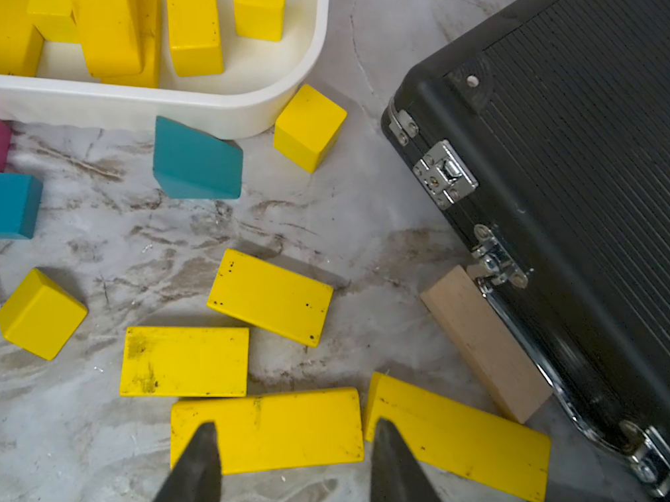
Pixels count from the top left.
### Suppose a light puff of air blows the flat yellow bar at (268, 427) slightly toward the camera's right. Do the flat yellow bar at (268, 427) and the tan block at (482, 341) end up further apart or closer together?
Closer together

### If a crop mistakenly cut the tan block at (482, 341) out of the photo, which half was removed, left or right?
Right

